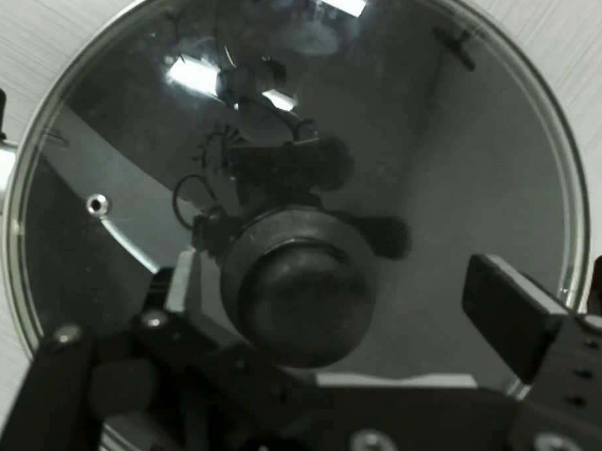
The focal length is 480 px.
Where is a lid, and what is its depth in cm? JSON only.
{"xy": [226, 103], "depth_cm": 18.9}
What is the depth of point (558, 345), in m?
0.102
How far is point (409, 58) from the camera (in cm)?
18.5
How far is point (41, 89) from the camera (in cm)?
30.4
